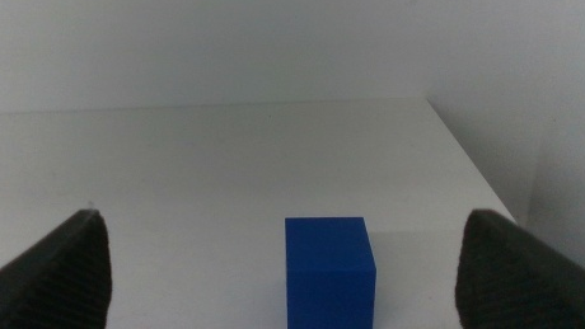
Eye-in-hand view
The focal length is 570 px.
### wrist camera: gripper needs up or down to point at the blue cube?
(1) up
(2) down
(2)

### how much do we shift the wrist sideways to center the fingers on the blue cube
(1) left 3.7 centimeters
(2) right 3.7 centimeters
(2)

### With 37 centimeters more along my pointing direction, would I still be short of the blue cube?
(1) No
(2) Yes
(1)

